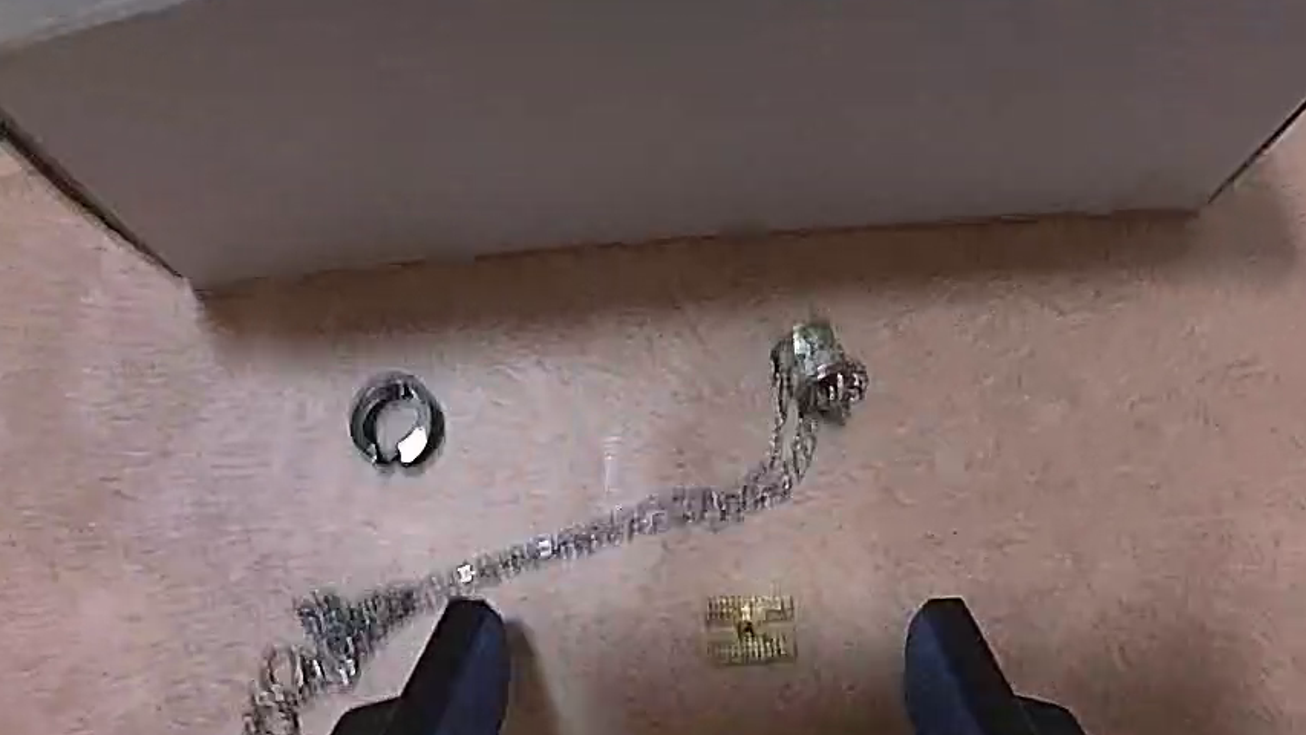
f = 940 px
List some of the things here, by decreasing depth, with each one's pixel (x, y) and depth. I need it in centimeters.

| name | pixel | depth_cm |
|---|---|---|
| silver ring | [818, 375] | 13.8 |
| silver ring | [395, 423] | 13.8 |
| small gold square jewelry | [740, 630] | 12.9 |

